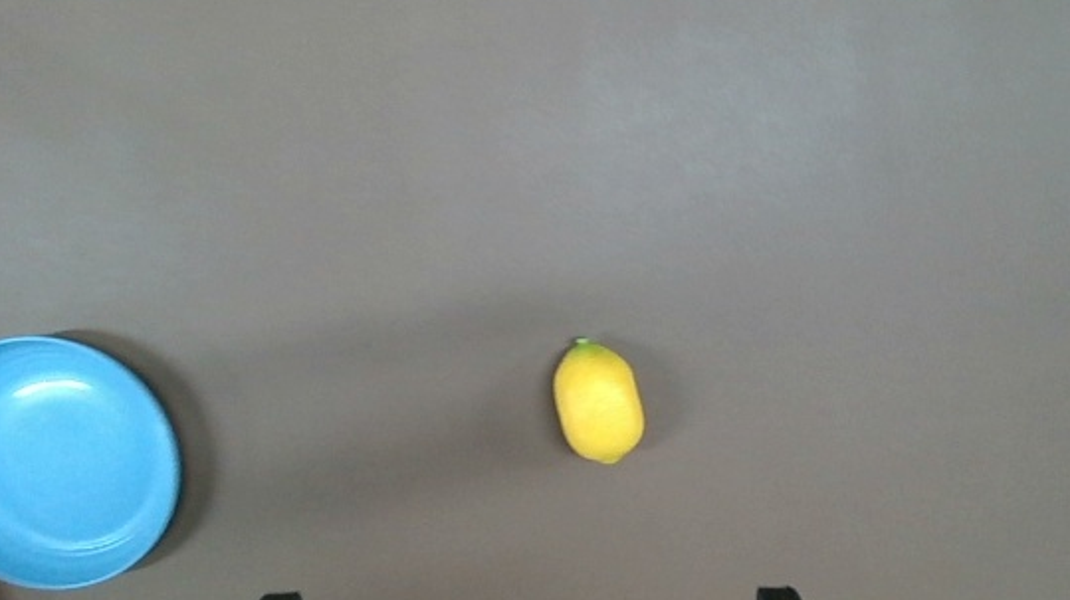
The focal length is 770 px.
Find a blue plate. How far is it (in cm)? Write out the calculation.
Position in the image: (60, 446)
Endpoints: (62, 339), (62, 587)
Apparent span = 587 - 339 = 248 px
Real span ~ 19.4 cm
Depth = focal length * real span / apparent span = 770 * 19.4 / 248 = 60.2 cm
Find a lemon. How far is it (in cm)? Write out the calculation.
Position in the image: (593, 383)
Endpoints: (582, 340), (612, 461)
Apparent span = sqrt((612 - 582)**2 + (461 - 340)**2) = 125 px
Real span ~ 8.9 cm
Depth = focal length * real span / apparent span = 770 * 8.9 / 125 = 54.8 cm
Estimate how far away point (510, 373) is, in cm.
58.6
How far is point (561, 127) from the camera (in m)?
0.56
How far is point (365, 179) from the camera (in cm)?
56.6
